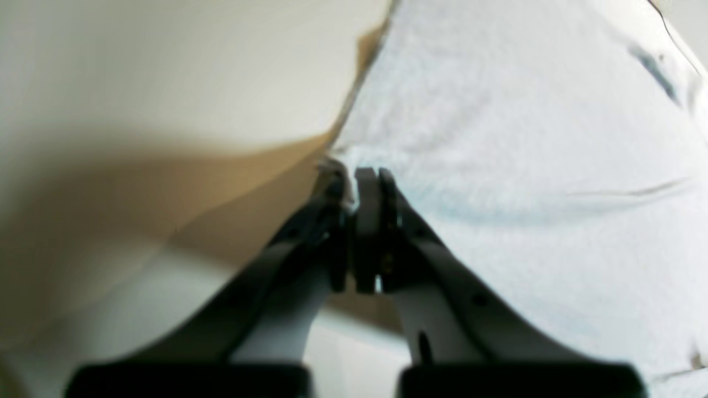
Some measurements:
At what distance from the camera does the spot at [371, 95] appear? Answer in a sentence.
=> The z-distance from the camera to the spot at [371, 95] is 22.5 centimeters.
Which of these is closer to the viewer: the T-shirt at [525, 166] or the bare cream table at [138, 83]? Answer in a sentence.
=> Of the T-shirt at [525, 166] and the bare cream table at [138, 83], the camera is closer to the bare cream table.
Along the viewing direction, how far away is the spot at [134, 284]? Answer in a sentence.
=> The distance from the camera to the spot at [134, 284] is 15.3 centimeters.
